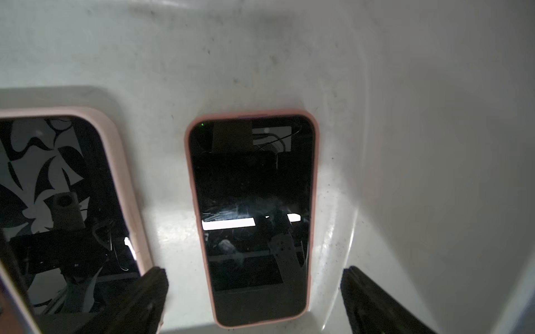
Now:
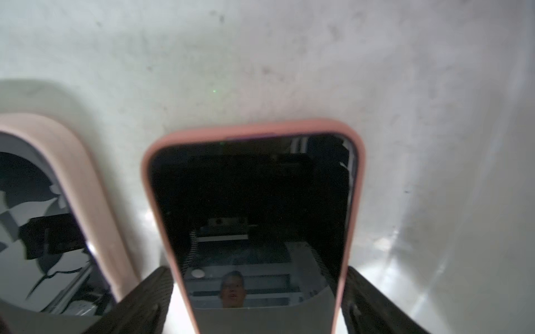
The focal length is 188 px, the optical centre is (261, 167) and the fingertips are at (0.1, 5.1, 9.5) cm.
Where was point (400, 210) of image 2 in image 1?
[330, 172]
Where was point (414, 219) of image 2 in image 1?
[339, 178]
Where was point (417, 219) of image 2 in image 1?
[341, 177]
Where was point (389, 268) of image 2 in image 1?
[331, 219]
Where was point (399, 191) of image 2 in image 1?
[328, 157]
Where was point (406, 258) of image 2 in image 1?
[339, 207]
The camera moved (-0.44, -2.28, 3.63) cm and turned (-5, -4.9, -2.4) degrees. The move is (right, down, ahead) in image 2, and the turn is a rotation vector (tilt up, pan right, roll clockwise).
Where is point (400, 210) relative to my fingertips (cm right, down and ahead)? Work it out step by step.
Match in image 1: (330, 172)
Lens distortion: small
Corrected for the turn = (330, 172) rotated by (5, 4.9, 2.4) degrees = (349, 159)
Parallax in x = 349 − 400 = -51 px
Pixels from centre = 349 − 261 = 88 px
Depth = (focal length × move right − pixels from centre × move ahead) ÷ parallax = (188 × (-0.44) − 88 × 3.63) ÷ (-51) = (-82.72 − 319.44) ÷ (-51) = -402.16 ÷ (-51) = 7.9 cm
Right of the camera = (x − centre x) × depth ÷ focal length = (400 − 261) × 7.9 ÷ 188 = 5.8 cm
Down from the camera = (y − centre y) × depth ÷ focal length = (210 − 167) × 7.9 ÷ 188 = 1.8 cm
From the fingertips = (right, down, depth) − fingertips = (5.8, 1.8, 7.9) − (0.1, 5.1, 9.5) = (5.7, -3.3, -1.6) cm
Would the fingertips close on that exact spot? no
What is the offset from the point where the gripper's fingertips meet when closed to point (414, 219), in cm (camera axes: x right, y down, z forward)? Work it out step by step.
Match in image 1: (339, 178)
Lens distortion: small
Corrected for the turn = (339, 178) rotated by (5, 4.9, 2.4) degrees = (358, 165)
Parallax in x = 358 − 414 = -56 px
Pixels from centre = 358 − 261 = 97 px
Depth = (focal length × move right − pixels from centre × move ahead) ÷ parallax = (188 × (-0.44) − 97 × 3.63) ÷ (-56) = (-82.72 − 352.11) ÷ (-56) = -434.83 ÷ (-56) = 7.8 cm
Right of the camera ≈ 6.4 cm
Down from the camera ≈ 2.0 cm
From the fingertips = (right, down, depth) − fingertips = (6.4, 2.0, 7.8) − (0.1, 5.1, 9.5) = (6.3, -3.1, -1.7) cm
Would the fingertips close on that exact spot? no
